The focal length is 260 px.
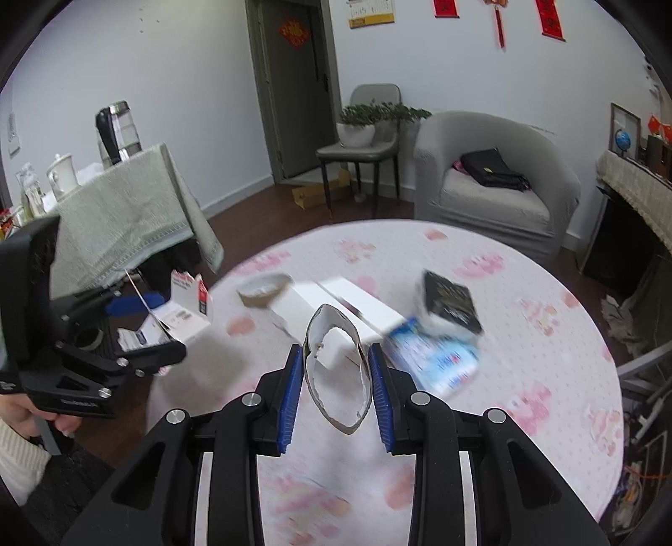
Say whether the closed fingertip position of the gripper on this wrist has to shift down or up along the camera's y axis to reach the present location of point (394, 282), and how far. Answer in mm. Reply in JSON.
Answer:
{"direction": "up", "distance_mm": 38}

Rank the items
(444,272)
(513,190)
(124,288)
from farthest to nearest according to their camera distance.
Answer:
(124,288)
(513,190)
(444,272)

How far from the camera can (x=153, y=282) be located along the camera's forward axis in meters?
1.127

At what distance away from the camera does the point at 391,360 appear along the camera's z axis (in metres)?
0.196

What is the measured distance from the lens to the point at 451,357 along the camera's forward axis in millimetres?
175

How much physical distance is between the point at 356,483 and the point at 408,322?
13.4cm

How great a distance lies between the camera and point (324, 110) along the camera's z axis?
2.367 m

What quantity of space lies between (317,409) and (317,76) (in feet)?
9.749

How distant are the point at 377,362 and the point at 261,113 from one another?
2.490m

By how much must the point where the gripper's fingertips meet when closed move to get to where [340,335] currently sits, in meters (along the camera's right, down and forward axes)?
(0.003, 0.001, 0.055)

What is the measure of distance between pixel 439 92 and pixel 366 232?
1.378 m

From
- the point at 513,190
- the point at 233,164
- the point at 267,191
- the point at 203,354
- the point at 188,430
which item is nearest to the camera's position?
the point at 188,430

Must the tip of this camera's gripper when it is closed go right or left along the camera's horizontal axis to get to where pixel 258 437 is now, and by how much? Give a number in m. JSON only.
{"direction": "left", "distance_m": 0.025}

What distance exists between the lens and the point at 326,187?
1472 mm

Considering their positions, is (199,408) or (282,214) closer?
(199,408)

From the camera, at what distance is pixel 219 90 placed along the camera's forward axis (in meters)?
1.485

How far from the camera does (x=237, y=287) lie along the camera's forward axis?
300 mm

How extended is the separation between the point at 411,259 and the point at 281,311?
182 millimetres

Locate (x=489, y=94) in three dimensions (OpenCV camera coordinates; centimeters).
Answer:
(84.7, -103.3, 93.0)

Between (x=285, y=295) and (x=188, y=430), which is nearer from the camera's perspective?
(x=188, y=430)

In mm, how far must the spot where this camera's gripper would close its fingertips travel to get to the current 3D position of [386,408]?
56

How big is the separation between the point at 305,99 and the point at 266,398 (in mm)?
2798

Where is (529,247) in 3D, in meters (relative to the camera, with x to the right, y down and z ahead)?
(0.778, -0.142, 0.812)

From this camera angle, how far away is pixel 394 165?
1472 millimetres

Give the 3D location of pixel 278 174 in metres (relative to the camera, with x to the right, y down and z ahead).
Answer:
(-0.552, -1.061, 2.314)

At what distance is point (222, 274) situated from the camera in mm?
1244

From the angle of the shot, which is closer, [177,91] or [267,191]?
[177,91]
